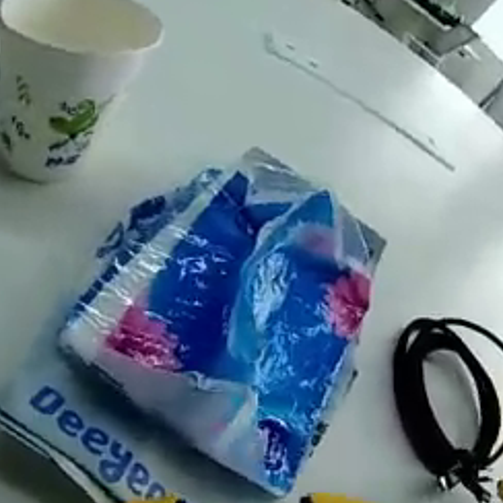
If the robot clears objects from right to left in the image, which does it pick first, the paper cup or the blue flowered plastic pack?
The blue flowered plastic pack
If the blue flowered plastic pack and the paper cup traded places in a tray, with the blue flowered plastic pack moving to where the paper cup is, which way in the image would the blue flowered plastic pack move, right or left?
Left
